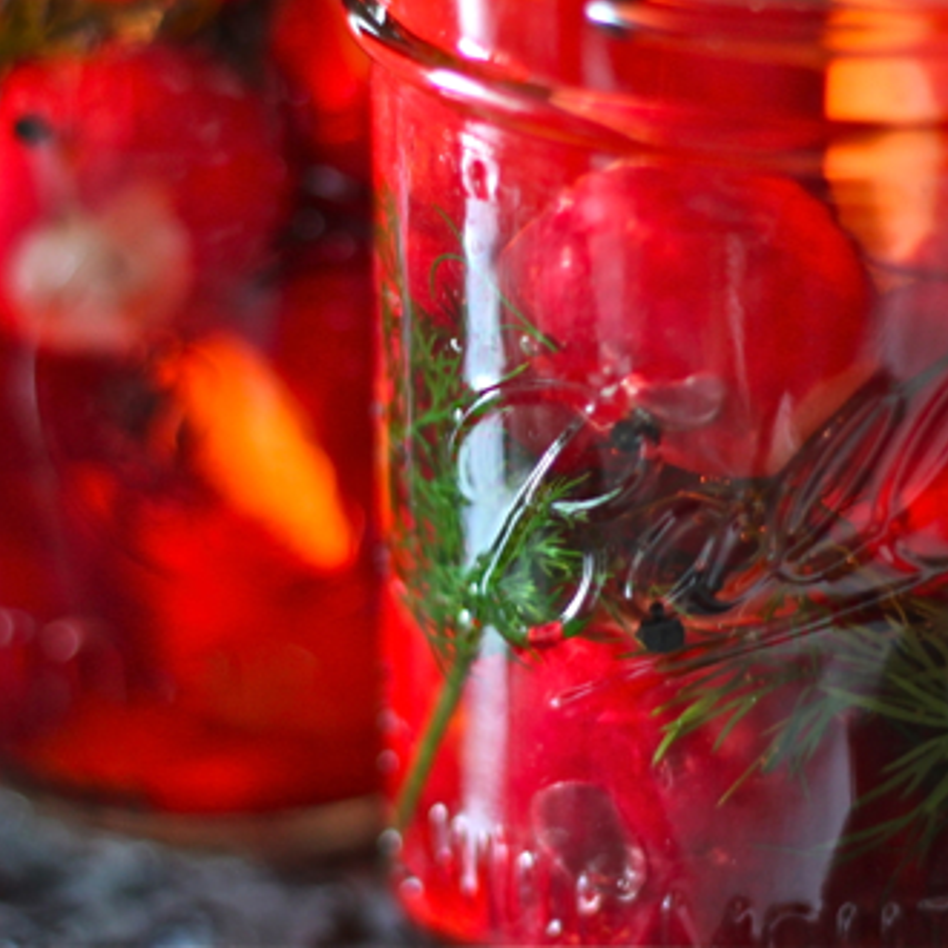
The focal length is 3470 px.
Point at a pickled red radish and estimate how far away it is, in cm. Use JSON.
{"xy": [110, 196], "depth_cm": 34.1}
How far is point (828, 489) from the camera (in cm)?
28.8
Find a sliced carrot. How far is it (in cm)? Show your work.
Pixel: (259, 449)
Edges: (191, 346), (340, 567)
Size in the image = sqrt((340 - 191)^2 + (567 - 346)^2) = 267 px
Physical size: about 2.7 cm
Depth = focal length * physical size / size in the image = 3470 * 2.7 / 267 = 35.1 cm
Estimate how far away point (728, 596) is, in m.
0.293
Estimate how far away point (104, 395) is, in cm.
34.8
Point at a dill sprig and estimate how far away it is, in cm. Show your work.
Pixel: (443, 512)
Edges: (386, 196), (403, 828)
Size in the image = sqrt((403 - 386)^2 + (828 - 196)^2) = 632 px
Physical size: about 5.6 cm
Depth = focal length * physical size / size in the image = 3470 * 5.6 / 632 = 30.7 cm
